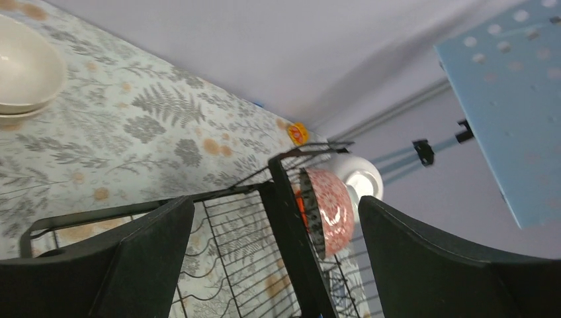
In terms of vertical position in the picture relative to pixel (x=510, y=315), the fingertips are further up.
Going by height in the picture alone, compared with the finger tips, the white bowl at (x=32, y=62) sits higher.
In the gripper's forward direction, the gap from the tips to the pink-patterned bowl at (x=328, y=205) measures 3.1 in.
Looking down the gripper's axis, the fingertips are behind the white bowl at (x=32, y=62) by 9.0 in.
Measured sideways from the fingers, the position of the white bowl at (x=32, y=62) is 11.8 in to the left.
